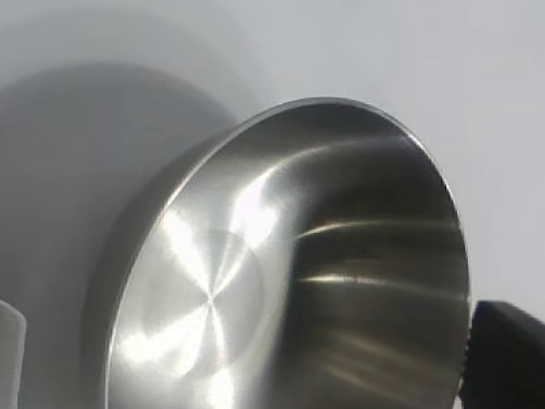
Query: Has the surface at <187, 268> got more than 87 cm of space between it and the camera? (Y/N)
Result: N.
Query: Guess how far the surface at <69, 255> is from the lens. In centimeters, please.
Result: 33.4
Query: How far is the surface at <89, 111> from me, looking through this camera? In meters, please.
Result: 0.336
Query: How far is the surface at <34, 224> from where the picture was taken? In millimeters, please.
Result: 321
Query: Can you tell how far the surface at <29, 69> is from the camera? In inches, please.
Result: 12.4
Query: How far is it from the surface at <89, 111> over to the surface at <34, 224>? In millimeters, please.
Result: 60
